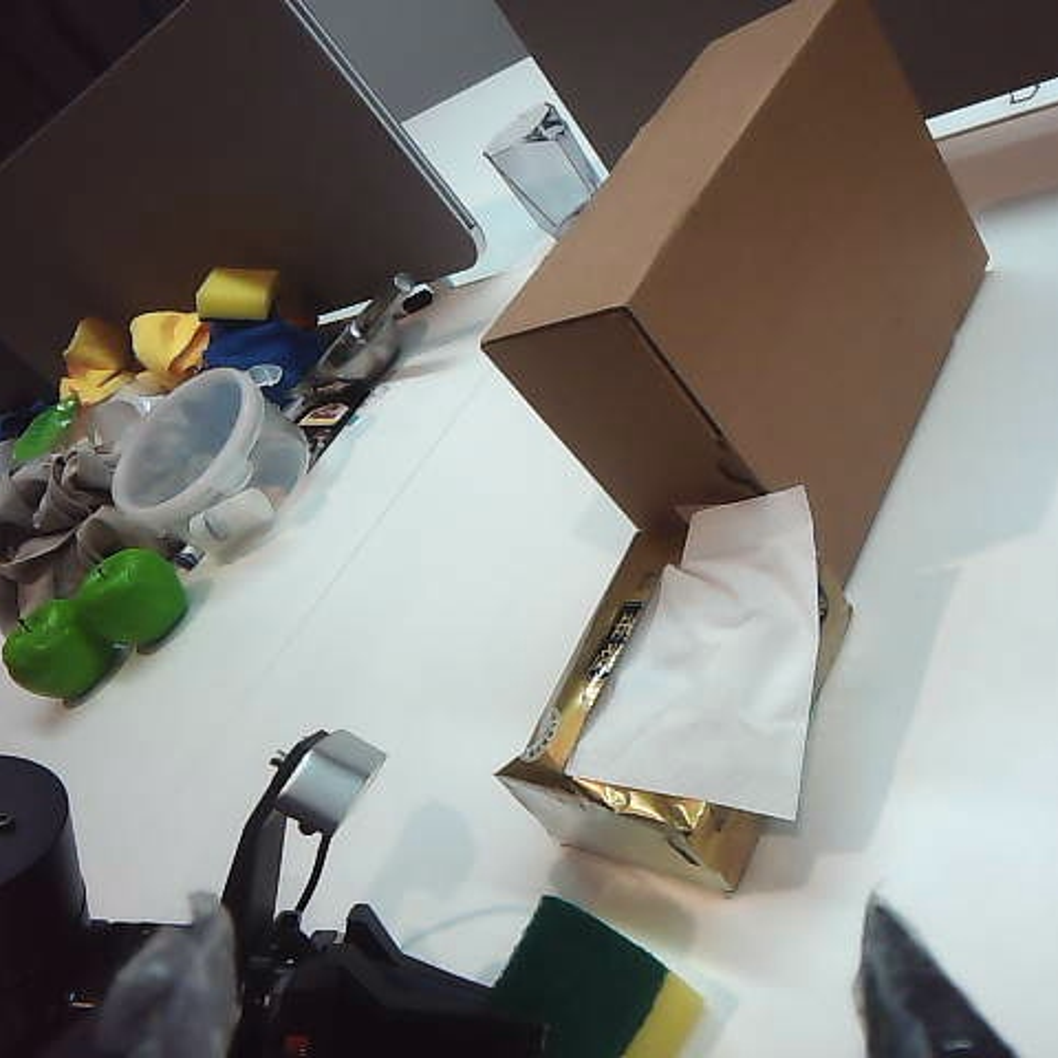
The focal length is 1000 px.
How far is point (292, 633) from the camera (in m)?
0.73
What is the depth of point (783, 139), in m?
0.42
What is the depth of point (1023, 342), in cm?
49.9
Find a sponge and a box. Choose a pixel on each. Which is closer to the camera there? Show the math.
Sponge: at (580, 979), depth ≈ 35.4 cm
Box: at (737, 325), depth ≈ 39.6 cm
Compare the depths: 35.4 < 39.6
Closer: sponge
